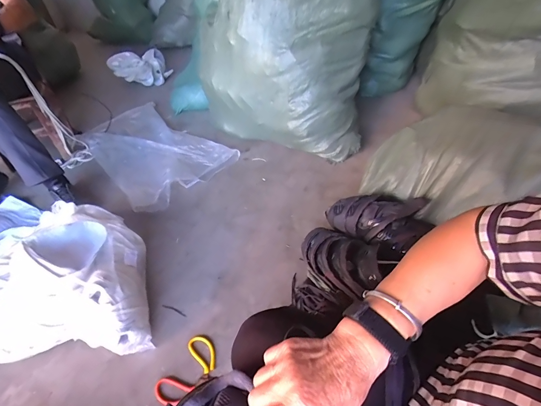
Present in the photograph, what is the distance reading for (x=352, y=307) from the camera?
0.314 meters

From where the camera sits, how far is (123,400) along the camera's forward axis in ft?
2.324

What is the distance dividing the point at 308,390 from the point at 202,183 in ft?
3.746

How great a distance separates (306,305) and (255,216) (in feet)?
1.388

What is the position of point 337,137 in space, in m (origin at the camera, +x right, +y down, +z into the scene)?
(0.319, -0.310, 1.387)

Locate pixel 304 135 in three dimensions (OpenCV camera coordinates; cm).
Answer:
(15.6, -30.7, 133.5)

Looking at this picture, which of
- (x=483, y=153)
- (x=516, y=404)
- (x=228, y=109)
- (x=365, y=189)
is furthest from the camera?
(x=228, y=109)

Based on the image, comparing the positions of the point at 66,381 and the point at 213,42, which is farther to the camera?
the point at 213,42

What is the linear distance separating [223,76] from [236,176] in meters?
0.431

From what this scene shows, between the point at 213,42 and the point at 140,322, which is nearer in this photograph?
the point at 140,322

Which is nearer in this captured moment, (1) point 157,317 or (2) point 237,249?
(1) point 157,317

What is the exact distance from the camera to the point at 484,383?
0.235 metres

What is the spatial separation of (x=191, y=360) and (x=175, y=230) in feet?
1.538

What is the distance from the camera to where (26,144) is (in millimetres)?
1069

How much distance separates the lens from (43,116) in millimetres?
1328

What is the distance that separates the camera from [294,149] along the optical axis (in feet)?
4.685

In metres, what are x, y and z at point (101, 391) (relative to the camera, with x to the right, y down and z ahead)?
(-0.418, 0.465, 0.723)

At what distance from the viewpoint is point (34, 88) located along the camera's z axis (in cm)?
124.4

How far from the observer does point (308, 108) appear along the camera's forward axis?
4.084 ft

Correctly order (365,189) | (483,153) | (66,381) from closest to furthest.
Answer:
(66,381), (483,153), (365,189)

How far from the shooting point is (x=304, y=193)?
4.133ft

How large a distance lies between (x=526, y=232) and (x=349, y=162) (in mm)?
1225

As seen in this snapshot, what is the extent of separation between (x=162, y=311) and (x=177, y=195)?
505mm
